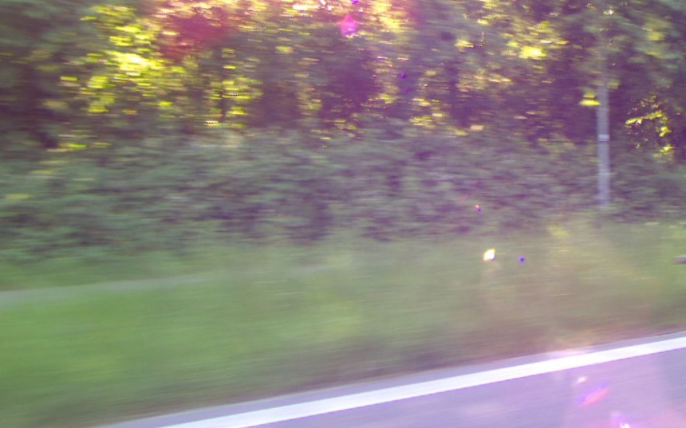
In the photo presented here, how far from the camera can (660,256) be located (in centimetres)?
776

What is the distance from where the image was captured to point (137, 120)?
14.8 m

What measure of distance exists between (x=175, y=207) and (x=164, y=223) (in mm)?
293

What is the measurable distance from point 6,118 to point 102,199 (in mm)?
2392

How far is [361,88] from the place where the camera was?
17.4 meters

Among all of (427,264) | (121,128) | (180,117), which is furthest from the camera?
(180,117)

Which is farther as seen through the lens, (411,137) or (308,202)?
(411,137)

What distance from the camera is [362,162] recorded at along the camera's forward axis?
13888 millimetres

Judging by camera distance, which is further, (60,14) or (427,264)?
(60,14)

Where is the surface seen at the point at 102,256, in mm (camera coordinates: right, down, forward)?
(-3243, 519, 11308)

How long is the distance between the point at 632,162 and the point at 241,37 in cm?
946

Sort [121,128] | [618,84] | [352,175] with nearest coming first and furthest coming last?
[352,175] → [121,128] → [618,84]

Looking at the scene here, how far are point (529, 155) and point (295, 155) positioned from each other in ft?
16.2

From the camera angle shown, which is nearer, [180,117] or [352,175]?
[352,175]

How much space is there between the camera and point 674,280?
22.9ft

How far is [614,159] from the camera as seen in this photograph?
16.6 m

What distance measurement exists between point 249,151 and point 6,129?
149 inches

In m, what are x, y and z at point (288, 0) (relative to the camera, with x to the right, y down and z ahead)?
(-1.19, -4.51, 17.08)

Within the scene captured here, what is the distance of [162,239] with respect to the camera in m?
11.9

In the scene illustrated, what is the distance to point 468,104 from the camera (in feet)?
62.7

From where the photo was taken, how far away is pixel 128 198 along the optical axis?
455 inches

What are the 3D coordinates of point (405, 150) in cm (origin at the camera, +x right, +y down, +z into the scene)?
(119, -116, 1476)

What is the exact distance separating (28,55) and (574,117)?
11720 mm
